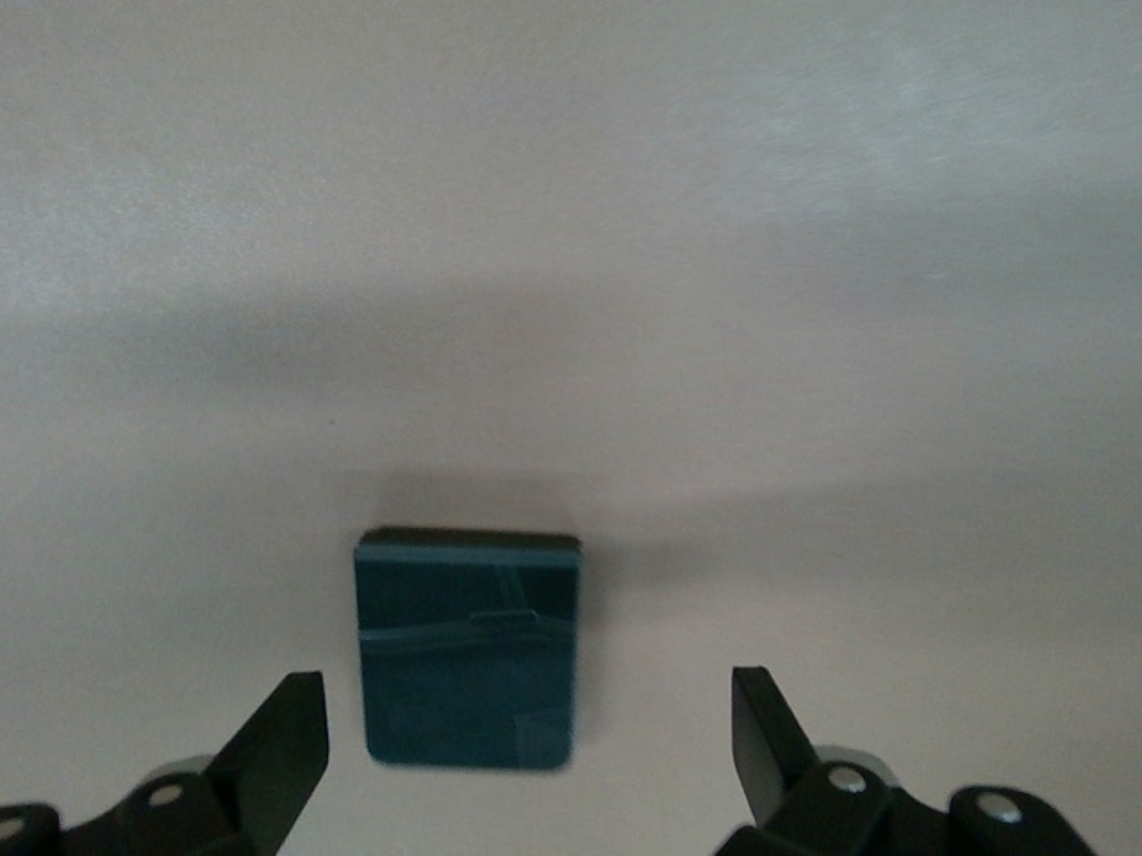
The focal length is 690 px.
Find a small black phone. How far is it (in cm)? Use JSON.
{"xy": [466, 653], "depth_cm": 22.1}
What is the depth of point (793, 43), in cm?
18.7
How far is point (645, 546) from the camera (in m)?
0.228
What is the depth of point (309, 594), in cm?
23.4
